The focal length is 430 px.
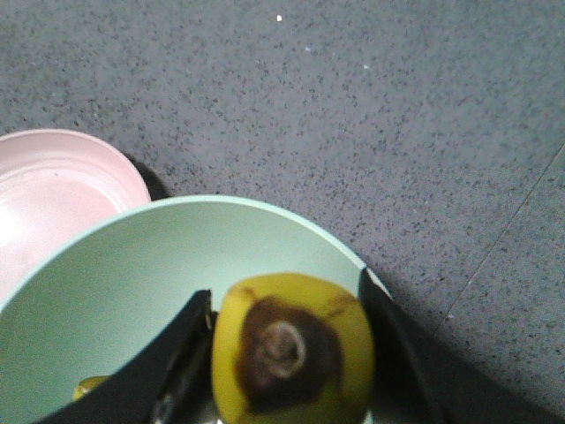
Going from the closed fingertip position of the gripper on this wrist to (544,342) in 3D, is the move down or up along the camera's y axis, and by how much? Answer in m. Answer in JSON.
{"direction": "down", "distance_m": 0.051}

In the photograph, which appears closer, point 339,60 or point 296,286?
point 296,286

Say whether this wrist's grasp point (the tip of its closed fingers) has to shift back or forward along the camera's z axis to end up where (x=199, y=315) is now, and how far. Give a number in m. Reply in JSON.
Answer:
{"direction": "back", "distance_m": 0.023}

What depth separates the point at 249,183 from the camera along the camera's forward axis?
0.321 metres

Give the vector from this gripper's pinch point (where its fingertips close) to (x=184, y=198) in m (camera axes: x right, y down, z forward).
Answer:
(-0.049, -0.034, 0.095)

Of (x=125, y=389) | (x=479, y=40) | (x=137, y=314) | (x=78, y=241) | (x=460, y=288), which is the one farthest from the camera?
(x=479, y=40)

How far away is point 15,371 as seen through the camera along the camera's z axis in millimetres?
201

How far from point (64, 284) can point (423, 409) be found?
19.3 centimetres

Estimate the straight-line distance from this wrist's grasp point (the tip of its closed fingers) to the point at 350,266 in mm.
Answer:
80

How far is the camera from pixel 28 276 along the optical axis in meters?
0.199

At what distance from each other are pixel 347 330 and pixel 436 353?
0.63 inches

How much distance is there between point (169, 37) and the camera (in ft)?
1.286

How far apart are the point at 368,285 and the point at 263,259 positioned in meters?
0.135

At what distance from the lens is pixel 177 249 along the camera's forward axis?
235 millimetres

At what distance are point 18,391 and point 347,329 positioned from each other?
0.625ft

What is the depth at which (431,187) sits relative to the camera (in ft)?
1.010

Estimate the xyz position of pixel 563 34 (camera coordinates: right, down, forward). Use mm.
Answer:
(231, -136, 356)

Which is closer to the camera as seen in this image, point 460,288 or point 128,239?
point 128,239

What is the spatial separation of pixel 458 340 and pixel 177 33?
0.335 m

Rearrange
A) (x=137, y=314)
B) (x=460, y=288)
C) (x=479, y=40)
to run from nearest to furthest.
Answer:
(x=137, y=314)
(x=460, y=288)
(x=479, y=40)

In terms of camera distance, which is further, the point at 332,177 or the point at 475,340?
the point at 332,177

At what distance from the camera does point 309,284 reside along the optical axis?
87mm

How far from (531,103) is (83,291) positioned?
33.1cm

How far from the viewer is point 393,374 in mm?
83

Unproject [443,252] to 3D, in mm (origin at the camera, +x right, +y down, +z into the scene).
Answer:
(108, 33, 287)

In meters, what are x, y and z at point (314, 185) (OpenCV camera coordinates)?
(0.026, -0.012, 0.316)

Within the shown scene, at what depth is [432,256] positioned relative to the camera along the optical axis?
0.287 meters
